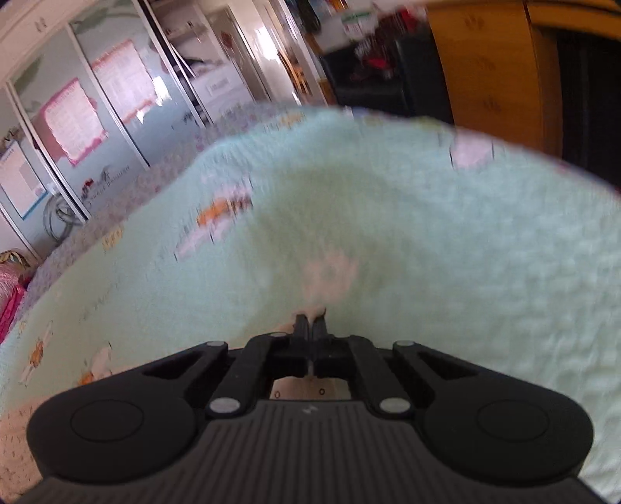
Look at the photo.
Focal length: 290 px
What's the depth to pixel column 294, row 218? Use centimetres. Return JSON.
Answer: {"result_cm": 31.8}
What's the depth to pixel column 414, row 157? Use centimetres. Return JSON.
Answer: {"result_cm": 29.4}
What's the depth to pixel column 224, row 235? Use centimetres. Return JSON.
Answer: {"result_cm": 36.0}
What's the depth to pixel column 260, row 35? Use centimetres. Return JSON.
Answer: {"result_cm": 237.9}
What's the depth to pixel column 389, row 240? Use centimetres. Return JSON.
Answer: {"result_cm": 23.6}
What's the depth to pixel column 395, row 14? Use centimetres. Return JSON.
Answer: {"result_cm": 100.7}
